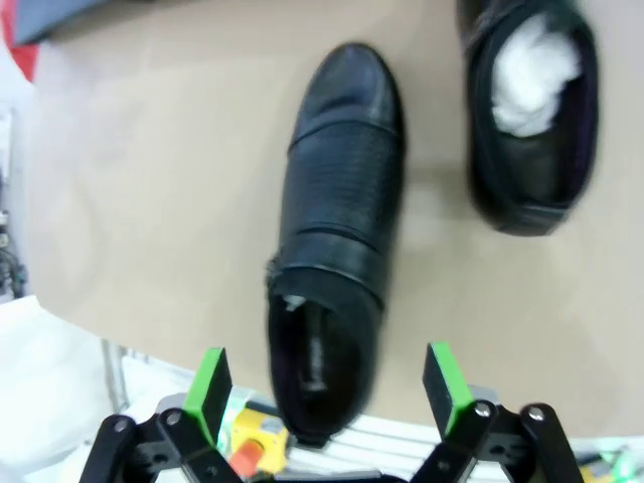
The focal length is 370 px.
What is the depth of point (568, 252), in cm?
23.5
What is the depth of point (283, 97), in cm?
27.6
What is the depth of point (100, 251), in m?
0.36
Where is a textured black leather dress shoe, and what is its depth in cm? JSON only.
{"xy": [327, 281], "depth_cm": 19.1}
